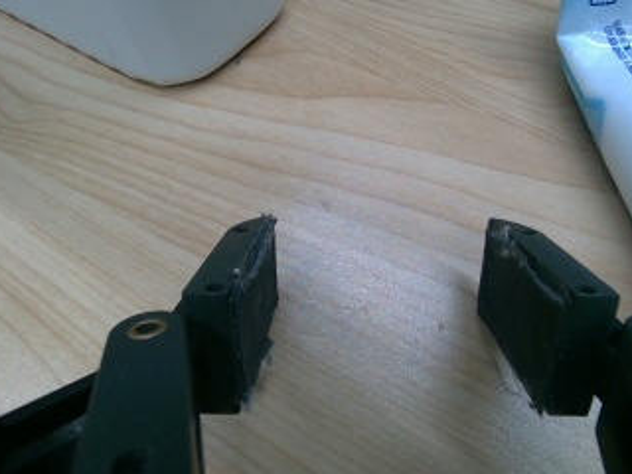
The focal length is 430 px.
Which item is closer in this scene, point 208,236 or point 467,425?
point 467,425

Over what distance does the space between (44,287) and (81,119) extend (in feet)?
0.20

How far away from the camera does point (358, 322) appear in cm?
10.5

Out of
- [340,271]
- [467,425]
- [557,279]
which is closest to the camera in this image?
[557,279]

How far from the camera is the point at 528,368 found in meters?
0.07

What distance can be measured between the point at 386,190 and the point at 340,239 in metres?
0.02

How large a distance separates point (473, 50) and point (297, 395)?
0.13 metres

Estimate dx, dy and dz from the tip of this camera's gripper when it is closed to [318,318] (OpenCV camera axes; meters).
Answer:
(-0.016, 0.014, -0.005)

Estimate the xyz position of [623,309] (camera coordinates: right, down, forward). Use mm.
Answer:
(78, 18, 103)

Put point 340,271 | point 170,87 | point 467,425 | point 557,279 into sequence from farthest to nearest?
1. point 170,87
2. point 340,271
3. point 467,425
4. point 557,279

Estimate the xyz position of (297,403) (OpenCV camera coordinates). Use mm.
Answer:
(-4, 38, 97)

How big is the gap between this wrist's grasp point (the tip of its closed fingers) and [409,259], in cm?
0.9

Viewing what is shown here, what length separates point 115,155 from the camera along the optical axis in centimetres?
13.7

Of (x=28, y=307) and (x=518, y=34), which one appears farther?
(x=518, y=34)

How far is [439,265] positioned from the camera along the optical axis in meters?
0.11

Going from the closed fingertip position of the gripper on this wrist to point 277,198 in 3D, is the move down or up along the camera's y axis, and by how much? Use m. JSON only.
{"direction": "up", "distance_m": 0.018}

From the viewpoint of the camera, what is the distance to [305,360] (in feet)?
0.33

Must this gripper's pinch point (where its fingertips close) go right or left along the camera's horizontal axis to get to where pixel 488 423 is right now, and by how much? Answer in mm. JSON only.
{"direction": "right", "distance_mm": 22}

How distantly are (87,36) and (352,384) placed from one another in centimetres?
13.5

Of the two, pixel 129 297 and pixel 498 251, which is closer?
pixel 498 251

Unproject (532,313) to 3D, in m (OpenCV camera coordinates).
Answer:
(0.038, 0.013, 0.072)

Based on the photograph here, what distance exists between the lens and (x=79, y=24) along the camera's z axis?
13.9cm

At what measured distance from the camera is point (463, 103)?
0.460 feet

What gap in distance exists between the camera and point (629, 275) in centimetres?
10.7

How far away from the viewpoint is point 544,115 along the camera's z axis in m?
0.14

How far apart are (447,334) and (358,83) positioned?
90mm

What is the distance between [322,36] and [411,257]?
0.10 metres
